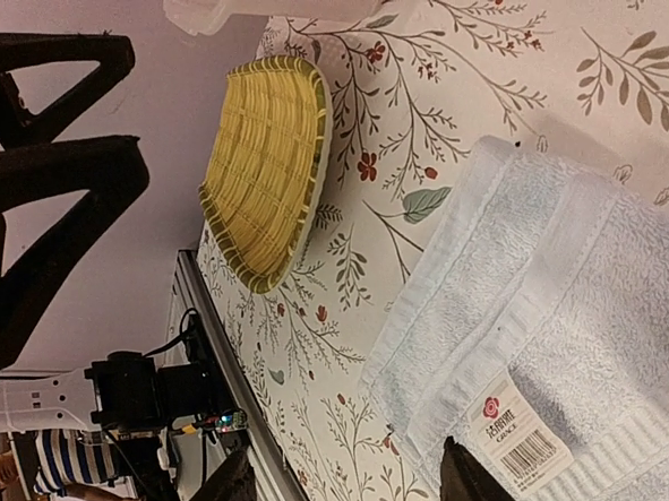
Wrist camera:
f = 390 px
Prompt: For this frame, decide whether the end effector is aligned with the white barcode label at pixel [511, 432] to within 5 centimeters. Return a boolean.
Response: False

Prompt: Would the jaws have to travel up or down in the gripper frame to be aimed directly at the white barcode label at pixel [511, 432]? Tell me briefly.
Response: Shift down.

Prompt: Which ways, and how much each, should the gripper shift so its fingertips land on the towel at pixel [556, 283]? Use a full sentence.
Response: The end effector reaches the towel at pixel [556, 283] with its fingertips after moving 7.8 centimeters right, 2.7 centimeters up and 5.1 centimeters forward.

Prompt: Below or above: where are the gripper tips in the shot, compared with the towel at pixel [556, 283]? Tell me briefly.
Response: In the shot, the gripper tips are below the towel at pixel [556, 283].

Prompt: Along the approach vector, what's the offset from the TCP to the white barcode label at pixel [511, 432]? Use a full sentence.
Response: The approach depth from the fingertips to the white barcode label at pixel [511, 432] is about 3.3 centimeters.

